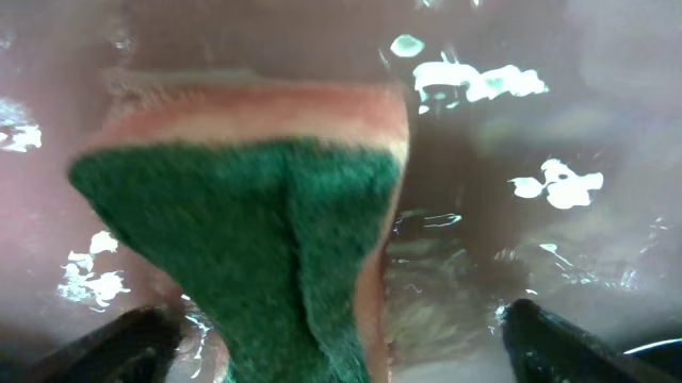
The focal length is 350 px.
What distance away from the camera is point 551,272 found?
9.1cm

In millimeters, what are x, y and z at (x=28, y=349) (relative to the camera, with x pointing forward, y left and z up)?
(91, 83, -42)

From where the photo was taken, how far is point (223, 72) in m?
0.060

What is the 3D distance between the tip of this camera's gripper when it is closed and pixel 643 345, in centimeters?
9.4

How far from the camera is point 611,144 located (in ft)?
0.243

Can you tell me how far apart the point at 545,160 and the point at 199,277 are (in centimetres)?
7.8

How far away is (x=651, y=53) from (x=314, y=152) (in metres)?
0.067

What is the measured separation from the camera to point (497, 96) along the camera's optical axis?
0.068 meters

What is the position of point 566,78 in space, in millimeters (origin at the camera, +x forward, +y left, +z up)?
(67, -44, 22)

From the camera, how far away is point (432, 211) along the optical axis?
0.258 feet

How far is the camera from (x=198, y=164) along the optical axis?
6.0 cm

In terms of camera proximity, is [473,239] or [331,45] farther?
[473,239]

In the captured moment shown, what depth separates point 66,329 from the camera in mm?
89

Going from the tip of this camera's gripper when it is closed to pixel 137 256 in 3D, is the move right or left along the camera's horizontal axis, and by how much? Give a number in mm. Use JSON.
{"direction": "left", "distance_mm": 47}

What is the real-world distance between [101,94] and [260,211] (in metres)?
0.036

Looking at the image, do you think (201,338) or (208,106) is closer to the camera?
(208,106)

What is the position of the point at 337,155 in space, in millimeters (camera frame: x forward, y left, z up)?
(61, 1, 7)

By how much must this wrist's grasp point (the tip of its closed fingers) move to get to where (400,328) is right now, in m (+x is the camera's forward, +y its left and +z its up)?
(0.000, -0.017, -0.004)

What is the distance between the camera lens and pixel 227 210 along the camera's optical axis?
6.4 centimetres

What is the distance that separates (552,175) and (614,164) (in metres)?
0.014

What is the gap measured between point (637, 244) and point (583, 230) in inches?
0.67

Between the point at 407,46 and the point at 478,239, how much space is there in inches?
1.91

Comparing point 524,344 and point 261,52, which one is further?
point 524,344

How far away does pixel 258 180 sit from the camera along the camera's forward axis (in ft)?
0.203
